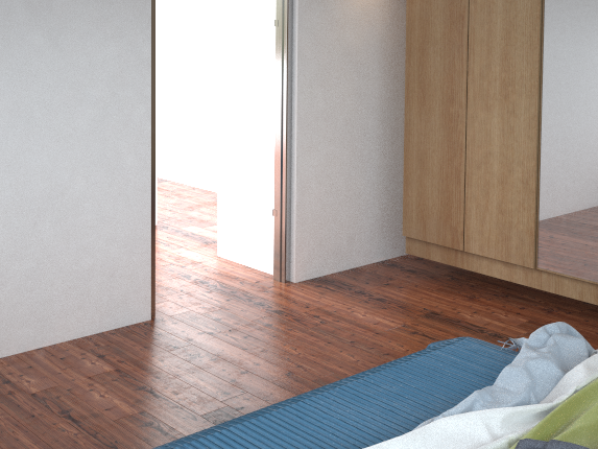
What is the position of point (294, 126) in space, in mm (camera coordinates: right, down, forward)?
(-23, -537, 5010)

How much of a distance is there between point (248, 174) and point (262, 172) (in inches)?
4.9

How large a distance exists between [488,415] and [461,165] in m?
2.44

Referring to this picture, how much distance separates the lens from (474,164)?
16.0 ft

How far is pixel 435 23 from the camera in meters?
4.90

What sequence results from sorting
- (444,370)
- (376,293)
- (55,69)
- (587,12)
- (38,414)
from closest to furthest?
(444,370), (38,414), (55,69), (587,12), (376,293)

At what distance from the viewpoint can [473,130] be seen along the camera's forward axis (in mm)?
4836

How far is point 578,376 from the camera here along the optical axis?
295cm

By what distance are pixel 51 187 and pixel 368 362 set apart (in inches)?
62.6

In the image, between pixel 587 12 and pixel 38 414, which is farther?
pixel 587 12

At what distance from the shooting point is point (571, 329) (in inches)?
133

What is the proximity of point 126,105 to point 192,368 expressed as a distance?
1.23 meters

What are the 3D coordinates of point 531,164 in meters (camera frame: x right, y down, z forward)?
(1.17, -0.30, 4.61)

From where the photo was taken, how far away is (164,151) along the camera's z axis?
320 inches

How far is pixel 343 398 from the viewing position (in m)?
2.99

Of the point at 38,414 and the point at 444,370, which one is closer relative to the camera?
the point at 444,370

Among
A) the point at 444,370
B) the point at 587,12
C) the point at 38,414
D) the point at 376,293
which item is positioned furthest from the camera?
the point at 376,293

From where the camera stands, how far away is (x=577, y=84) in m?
4.35

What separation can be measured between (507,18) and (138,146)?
6.45 ft

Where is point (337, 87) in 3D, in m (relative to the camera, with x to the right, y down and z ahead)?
(0.22, -0.78, 5.16)

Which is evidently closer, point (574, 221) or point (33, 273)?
point (33, 273)

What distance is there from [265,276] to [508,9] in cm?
202

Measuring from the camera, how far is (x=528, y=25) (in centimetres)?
447
